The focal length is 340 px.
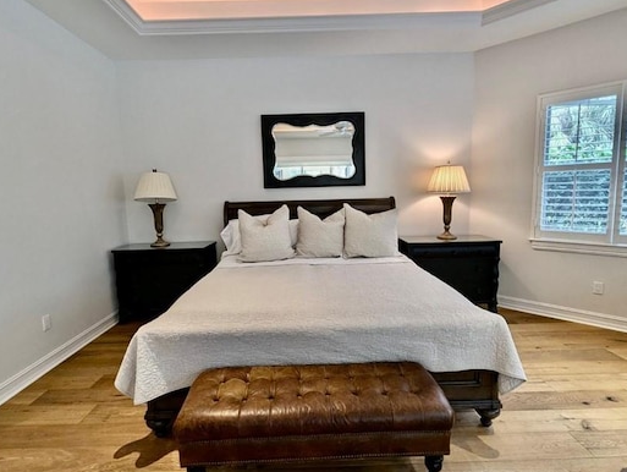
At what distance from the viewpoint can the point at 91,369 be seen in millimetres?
2586

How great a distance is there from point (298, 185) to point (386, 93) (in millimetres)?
1401

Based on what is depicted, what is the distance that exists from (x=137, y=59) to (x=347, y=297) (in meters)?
3.39

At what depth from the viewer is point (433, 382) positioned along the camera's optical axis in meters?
1.59

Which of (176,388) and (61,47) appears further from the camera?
(61,47)

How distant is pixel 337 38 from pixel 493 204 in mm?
2407

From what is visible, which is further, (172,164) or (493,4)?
(172,164)

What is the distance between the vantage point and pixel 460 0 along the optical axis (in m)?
3.02

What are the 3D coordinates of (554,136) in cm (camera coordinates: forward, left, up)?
(333, -236, 98)

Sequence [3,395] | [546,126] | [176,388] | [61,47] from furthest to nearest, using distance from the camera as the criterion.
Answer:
[546,126]
[61,47]
[3,395]
[176,388]

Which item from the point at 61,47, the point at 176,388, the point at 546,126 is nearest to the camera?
the point at 176,388

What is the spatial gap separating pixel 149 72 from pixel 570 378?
463 cm

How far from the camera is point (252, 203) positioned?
368cm

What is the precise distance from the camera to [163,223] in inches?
146

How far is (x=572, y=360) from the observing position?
2615 mm

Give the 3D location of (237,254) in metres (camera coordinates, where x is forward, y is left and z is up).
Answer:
(3.29, 0.75, -0.18)

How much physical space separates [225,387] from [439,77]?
3707mm

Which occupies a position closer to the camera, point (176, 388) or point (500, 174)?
point (176, 388)

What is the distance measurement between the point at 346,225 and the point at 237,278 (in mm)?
1187

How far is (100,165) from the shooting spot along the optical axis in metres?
3.30

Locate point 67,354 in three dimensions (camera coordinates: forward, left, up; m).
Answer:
(2.78, 2.04, -0.97)

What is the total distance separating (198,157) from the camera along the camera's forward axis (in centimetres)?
370

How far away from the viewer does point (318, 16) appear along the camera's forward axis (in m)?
2.92
